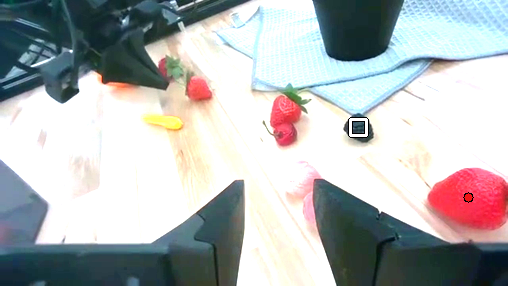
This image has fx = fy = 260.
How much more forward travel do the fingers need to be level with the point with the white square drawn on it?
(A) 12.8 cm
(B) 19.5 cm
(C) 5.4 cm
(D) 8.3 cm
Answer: A
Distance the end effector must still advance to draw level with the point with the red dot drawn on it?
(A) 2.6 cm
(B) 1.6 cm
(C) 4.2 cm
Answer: C
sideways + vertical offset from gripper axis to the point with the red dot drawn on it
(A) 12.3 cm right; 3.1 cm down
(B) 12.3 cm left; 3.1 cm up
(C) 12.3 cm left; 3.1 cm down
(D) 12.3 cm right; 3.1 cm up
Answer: A
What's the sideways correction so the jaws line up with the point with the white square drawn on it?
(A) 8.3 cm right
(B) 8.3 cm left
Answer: A
